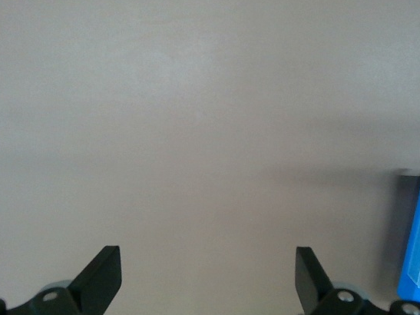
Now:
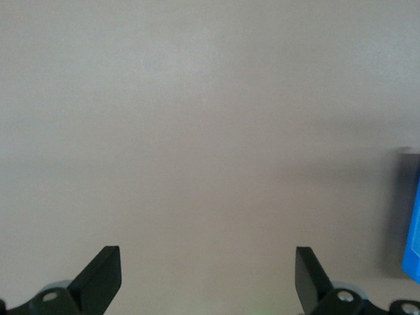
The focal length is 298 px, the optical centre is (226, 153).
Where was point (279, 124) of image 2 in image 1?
[275, 141]
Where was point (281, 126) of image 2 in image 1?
[276, 143]
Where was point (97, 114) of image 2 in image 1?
[88, 124]
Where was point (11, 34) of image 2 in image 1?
[0, 40]
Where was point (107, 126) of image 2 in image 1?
[97, 137]
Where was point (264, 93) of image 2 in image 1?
[260, 109]
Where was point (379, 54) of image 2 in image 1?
[379, 73]
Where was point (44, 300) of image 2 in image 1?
on the gripper
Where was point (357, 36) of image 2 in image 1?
[357, 54]
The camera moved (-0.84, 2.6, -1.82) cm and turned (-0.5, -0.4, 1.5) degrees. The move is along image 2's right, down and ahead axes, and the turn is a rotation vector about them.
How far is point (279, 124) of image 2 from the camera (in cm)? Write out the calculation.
Same point in image 1: (275, 141)
Lens distortion: small
Corrected for the turn = (275, 141) rotated by (0.5, 0.4, -1.5) degrees = (277, 137)
Shift in y = 137 - 124 = 13 px
Pixels from centre = 137 - 153 = -16 px
Depth = (focal length * move down - pixels from centre * move ahead) / shift = (298 * 2.6 - (-16) * (-1.82)) / 13 = (774.8 - 29.12) / 13 = 745.68 / 13 = 57.4 cm
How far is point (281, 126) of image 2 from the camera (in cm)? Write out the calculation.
Same point in image 1: (276, 143)
Lens distortion: small
Corrected for the turn = (276, 143) rotated by (0.5, 0.4, -1.5) degrees = (278, 139)
Shift in y = 139 - 126 = 13 px
Pixels from centre = 139 - 153 = -14 px
Depth = (focal length * move down - pixels from centre * move ahead) / shift = (298 * 2.6 - (-14) * (-1.82)) / 13 = (774.8 - 25.48) / 13 = 749.32 / 13 = 57.6 cm
